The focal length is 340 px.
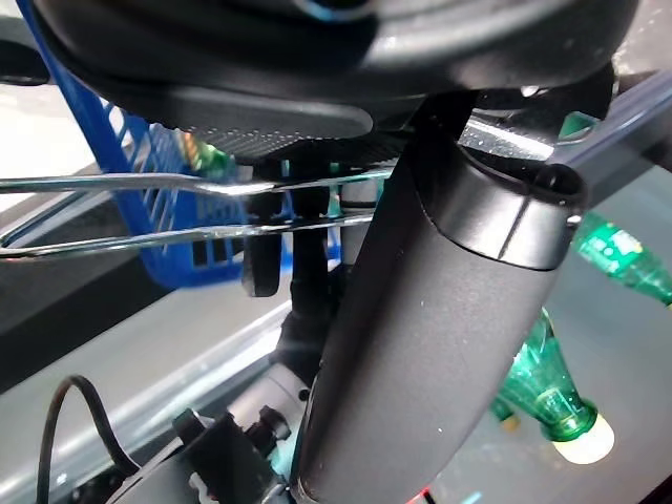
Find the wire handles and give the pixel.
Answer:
(189,183)

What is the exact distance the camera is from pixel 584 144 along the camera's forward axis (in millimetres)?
506

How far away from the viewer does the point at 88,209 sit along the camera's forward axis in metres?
0.617

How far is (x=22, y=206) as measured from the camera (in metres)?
0.658

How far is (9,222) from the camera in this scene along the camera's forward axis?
26.02 inches

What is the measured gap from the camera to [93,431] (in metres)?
0.425
